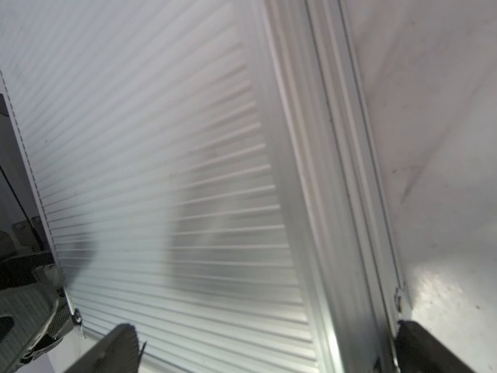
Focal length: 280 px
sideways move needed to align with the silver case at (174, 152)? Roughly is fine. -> Left by 3 centimeters.
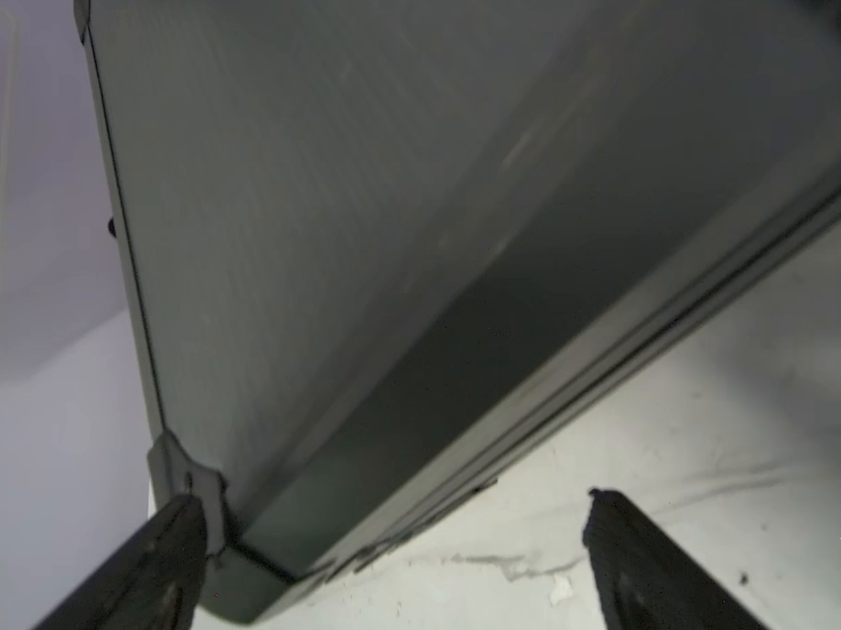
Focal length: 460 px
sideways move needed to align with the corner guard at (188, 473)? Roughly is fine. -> Left by 5 centimeters.
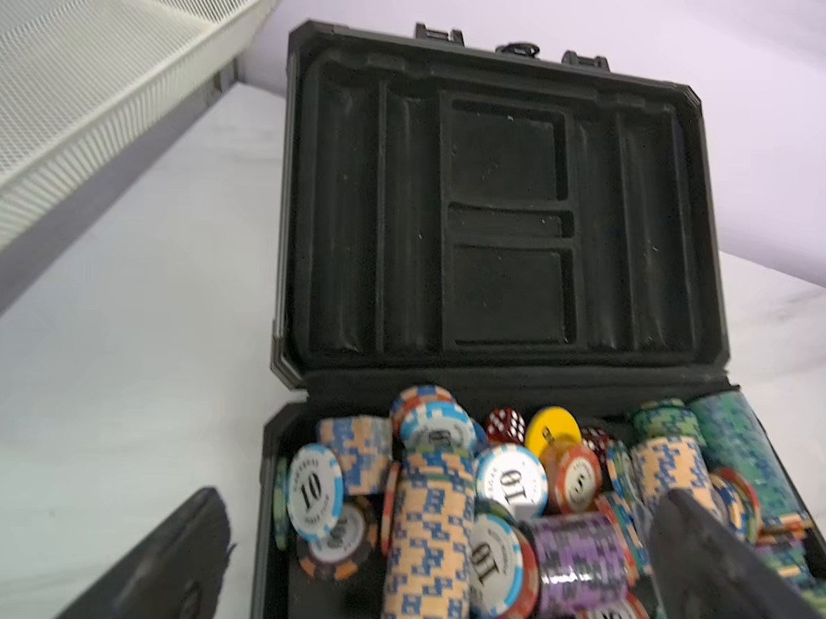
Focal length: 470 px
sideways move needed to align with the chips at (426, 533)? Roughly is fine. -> Left by 1 centimeter.
